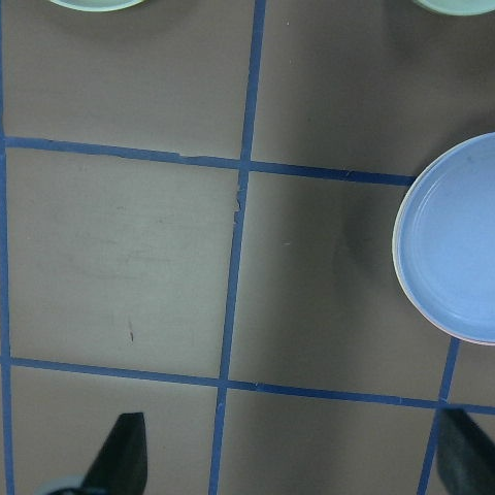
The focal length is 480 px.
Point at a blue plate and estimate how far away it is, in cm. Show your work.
Location: (486, 234)
Edge pixels: (485, 134), (485, 342)
Size in the image = 342 - 134 = 208 px
Real size ≈ 20.3 cm
Depth = focal length * real size / size in the image = 480 * 20.3 / 208 = 46.8 cm
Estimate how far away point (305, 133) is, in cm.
45.9
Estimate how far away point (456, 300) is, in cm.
48.7
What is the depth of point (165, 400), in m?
0.538
